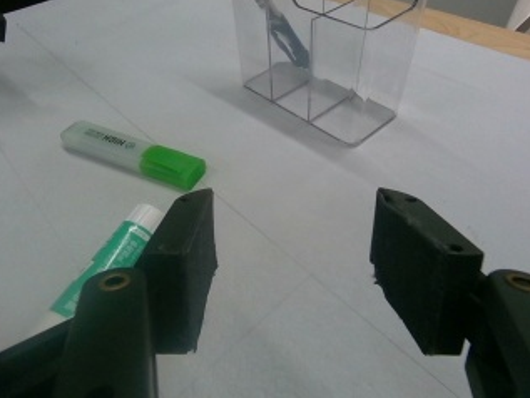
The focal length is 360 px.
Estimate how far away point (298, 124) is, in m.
0.285
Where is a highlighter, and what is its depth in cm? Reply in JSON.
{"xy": [164, 164], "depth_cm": 24.2}
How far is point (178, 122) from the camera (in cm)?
29.6
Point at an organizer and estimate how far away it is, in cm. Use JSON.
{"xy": [325, 47], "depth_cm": 22.6}
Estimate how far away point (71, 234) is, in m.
0.225
